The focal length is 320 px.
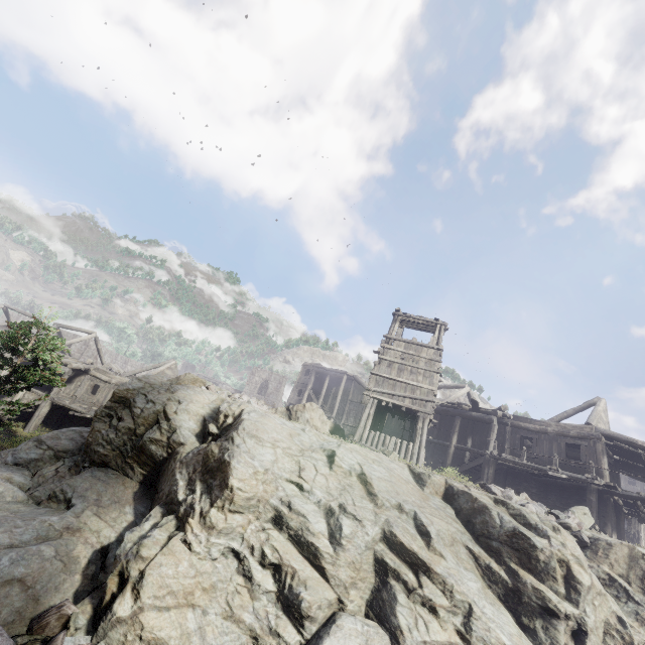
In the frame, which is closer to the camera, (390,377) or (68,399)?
(390,377)

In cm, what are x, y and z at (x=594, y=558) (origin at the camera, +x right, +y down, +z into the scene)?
(855, 744, 1015)

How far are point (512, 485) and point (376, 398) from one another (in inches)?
417

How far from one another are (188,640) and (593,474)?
1888 cm

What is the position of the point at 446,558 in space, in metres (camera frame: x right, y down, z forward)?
(3.17, 6.02, 8.22)

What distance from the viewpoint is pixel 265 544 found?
26.1ft

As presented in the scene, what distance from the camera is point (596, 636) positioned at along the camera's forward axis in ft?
26.5

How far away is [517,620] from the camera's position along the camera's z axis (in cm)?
812

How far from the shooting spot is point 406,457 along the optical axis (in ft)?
53.0

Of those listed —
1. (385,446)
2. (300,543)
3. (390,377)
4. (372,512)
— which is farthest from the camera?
(390,377)

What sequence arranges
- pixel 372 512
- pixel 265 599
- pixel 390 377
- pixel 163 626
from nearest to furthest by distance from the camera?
1. pixel 163 626
2. pixel 265 599
3. pixel 372 512
4. pixel 390 377

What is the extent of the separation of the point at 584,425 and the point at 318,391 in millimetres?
28180

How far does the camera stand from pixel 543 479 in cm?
1784

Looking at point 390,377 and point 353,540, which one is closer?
point 353,540

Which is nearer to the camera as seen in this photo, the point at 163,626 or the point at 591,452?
the point at 163,626

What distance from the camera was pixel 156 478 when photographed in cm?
1177

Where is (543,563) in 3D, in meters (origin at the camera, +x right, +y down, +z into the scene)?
(5.81, 6.34, 8.48)

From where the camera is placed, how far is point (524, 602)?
8133 mm

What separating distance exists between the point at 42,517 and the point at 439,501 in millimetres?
11961

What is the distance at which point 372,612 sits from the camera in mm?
7734

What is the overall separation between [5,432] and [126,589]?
23.0 meters

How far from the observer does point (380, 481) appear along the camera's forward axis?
9.77 meters

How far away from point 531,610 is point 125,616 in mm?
9379
